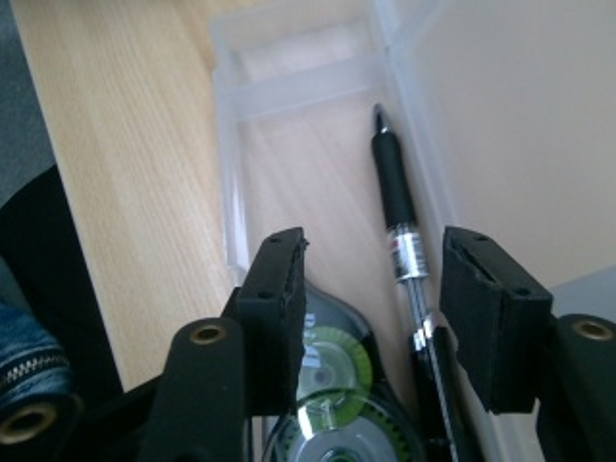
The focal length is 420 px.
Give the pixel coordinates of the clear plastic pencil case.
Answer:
(316, 87)

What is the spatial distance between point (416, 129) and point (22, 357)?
0.21 m

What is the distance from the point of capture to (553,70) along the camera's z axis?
16.3 centimetres

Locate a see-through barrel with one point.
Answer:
(418, 301)

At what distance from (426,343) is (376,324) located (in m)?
0.02

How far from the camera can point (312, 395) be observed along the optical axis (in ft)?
0.36

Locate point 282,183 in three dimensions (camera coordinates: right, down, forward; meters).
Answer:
(-0.010, -0.019, 0.172)

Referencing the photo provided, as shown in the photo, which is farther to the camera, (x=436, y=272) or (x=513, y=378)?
(x=436, y=272)

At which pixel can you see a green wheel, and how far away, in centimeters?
[335, 370], 11.2 centimeters

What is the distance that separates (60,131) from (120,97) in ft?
0.11

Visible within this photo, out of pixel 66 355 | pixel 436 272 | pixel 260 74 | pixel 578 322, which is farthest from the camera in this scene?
pixel 66 355

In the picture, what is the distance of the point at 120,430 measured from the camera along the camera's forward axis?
0.06m

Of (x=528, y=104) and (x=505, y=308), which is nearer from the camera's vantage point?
(x=505, y=308)

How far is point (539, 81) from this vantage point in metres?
0.16

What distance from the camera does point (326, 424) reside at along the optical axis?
0.11 m

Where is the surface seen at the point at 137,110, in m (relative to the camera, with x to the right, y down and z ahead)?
(-0.080, -0.057, 0.203)

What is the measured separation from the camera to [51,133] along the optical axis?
21.0 centimetres

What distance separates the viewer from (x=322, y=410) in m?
0.11

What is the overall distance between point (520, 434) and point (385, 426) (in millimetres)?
37

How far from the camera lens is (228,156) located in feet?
0.60
